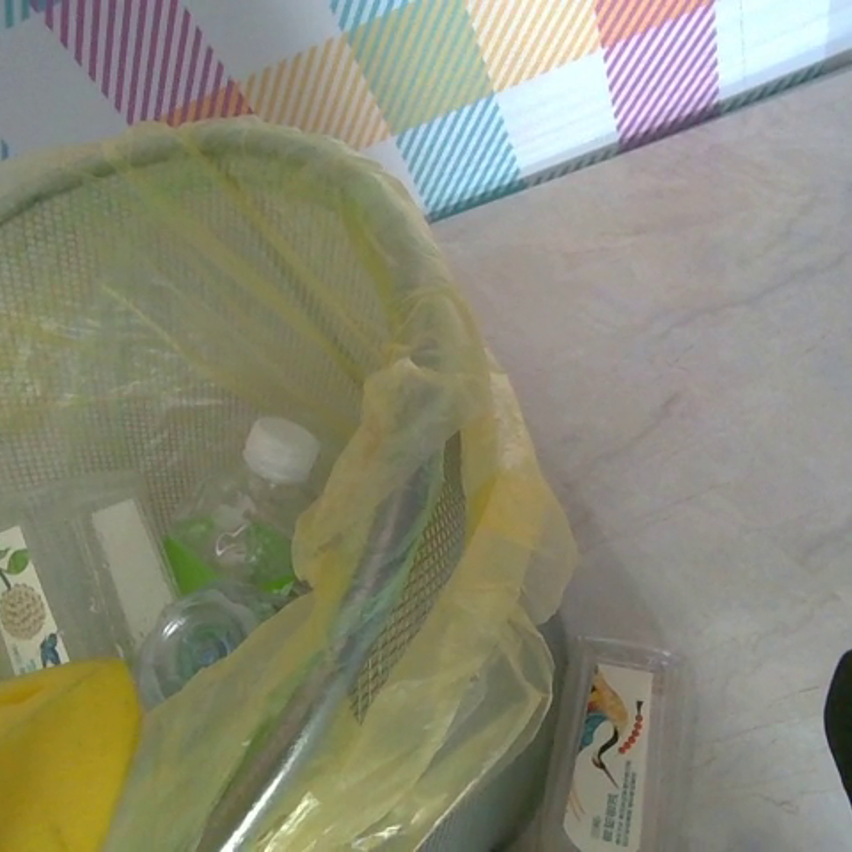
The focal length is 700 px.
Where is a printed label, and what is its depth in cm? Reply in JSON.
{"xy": [607, 785], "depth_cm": 29.4}
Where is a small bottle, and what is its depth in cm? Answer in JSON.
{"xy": [233, 533], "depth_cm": 30.4}
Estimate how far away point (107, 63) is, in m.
0.480
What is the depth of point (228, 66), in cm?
49.5
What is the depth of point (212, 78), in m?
0.500
